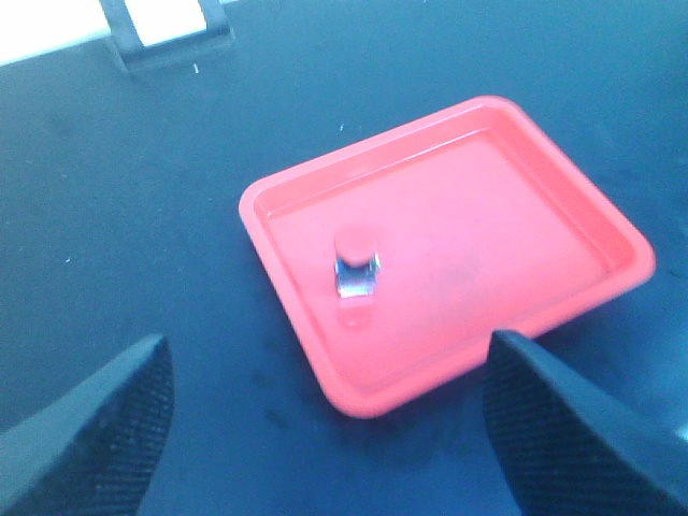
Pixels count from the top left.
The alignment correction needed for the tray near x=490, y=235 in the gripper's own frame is 0.166 m to the right and 0.126 m down.
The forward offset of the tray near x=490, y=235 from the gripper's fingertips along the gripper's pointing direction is 0.393 m.
